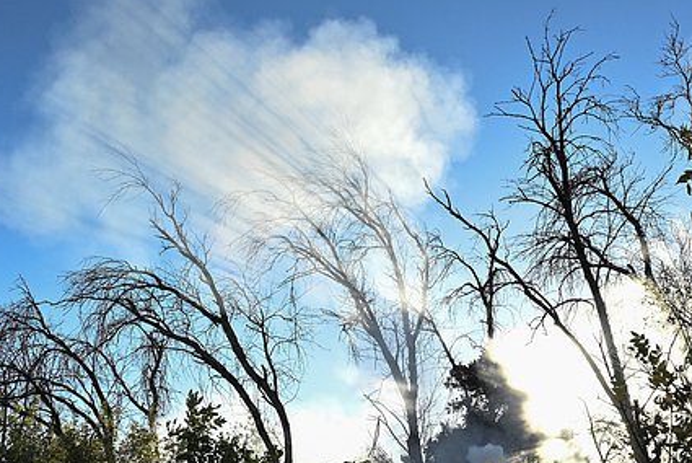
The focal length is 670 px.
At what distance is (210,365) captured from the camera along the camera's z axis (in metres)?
12.9

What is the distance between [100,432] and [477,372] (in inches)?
342

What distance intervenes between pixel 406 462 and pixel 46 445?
42.1ft

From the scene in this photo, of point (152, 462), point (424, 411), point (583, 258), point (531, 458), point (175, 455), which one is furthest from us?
point (424, 411)

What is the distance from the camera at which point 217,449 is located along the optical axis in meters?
5.25

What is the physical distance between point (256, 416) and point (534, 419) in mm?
6331

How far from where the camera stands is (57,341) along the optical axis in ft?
46.0

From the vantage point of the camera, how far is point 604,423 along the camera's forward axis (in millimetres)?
5699

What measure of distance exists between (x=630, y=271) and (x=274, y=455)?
5125 mm

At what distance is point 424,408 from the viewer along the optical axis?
17.2 metres

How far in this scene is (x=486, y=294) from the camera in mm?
12088

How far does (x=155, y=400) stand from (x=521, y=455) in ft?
26.2

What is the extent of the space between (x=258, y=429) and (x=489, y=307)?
519cm

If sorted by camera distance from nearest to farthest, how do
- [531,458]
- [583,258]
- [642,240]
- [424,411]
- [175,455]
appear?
[175,455] → [583,258] → [642,240] → [531,458] → [424,411]

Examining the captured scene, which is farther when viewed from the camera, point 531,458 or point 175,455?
point 531,458

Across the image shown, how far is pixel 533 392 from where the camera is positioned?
13.5 m

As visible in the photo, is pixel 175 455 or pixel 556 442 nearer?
pixel 175 455

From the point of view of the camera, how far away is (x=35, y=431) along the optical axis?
326 inches

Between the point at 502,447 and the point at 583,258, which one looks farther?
the point at 502,447

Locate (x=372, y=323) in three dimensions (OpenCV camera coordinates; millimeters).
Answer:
(547, 1934, 13853)

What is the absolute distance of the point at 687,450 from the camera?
263 cm

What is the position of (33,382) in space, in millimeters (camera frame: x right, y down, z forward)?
(-6492, 3138, 13752)

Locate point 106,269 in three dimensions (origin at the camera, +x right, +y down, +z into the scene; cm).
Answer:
(-429, 70, 1196)
